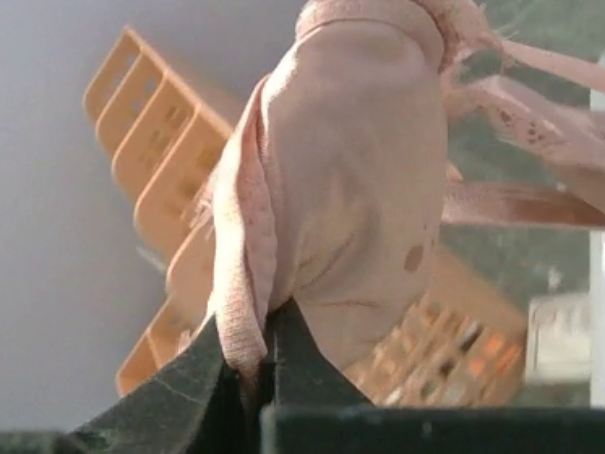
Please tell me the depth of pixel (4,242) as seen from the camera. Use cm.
About 70.1 cm.
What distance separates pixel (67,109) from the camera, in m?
About 0.669 m.
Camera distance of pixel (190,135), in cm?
About 40.6 cm.
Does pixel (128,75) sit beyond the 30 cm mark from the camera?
Yep.
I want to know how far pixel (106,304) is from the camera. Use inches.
About 30.6 in.
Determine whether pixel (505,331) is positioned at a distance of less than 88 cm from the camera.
Yep.
